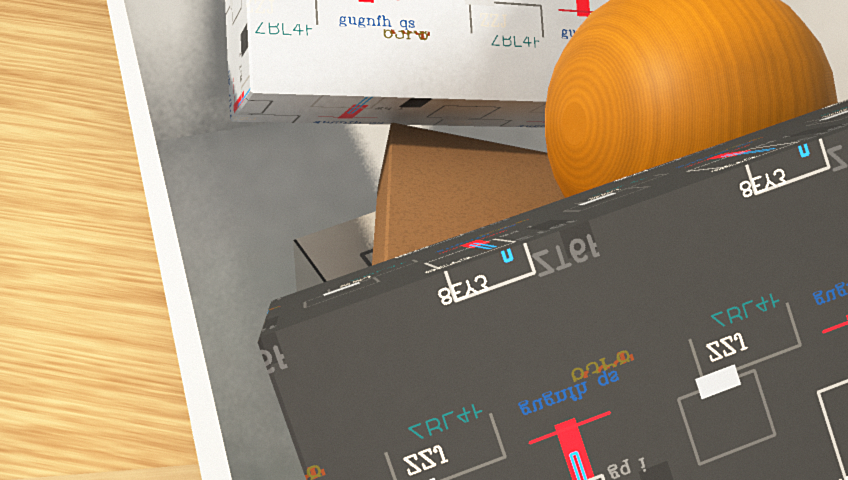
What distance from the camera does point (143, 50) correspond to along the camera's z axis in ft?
1.34

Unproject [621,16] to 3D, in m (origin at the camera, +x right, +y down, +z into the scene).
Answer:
(0.053, -0.060, 0.261)

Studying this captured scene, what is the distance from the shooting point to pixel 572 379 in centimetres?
16.2

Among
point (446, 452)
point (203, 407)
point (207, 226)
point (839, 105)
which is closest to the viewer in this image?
point (446, 452)

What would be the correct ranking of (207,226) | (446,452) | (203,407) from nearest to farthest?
(446,452) → (203,407) → (207,226)

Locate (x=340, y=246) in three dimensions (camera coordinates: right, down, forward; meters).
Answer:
(-0.030, 0.002, 0.348)

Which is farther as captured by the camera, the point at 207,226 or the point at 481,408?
the point at 207,226

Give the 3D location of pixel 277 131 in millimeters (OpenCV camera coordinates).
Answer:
(-67, -50, 448)

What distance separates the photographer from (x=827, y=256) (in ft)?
0.55

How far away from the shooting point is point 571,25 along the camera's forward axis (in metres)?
0.35

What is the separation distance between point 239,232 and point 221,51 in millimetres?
84

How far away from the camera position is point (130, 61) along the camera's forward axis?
0.888ft

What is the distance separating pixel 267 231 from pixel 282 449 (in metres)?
0.11

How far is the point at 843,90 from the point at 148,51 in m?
0.28

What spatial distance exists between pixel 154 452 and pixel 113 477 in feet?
0.05

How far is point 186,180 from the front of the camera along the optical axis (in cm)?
41.9

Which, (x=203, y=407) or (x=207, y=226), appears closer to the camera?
(x=203, y=407)

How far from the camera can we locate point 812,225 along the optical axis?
167 millimetres

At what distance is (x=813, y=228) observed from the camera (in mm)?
167

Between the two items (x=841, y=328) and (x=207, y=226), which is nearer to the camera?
(x=841, y=328)

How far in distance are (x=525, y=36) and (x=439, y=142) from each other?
4.8 centimetres

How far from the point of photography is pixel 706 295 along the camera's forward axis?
0.540 ft

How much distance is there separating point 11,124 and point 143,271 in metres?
0.13
